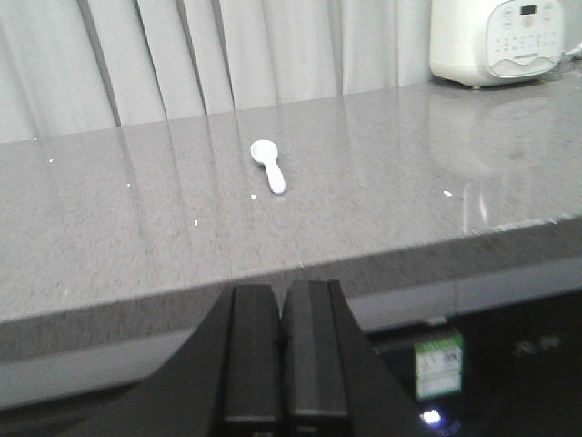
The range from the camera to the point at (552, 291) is 42 cm.
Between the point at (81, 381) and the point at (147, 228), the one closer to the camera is the point at (81, 381).
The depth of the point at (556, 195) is 42 cm.
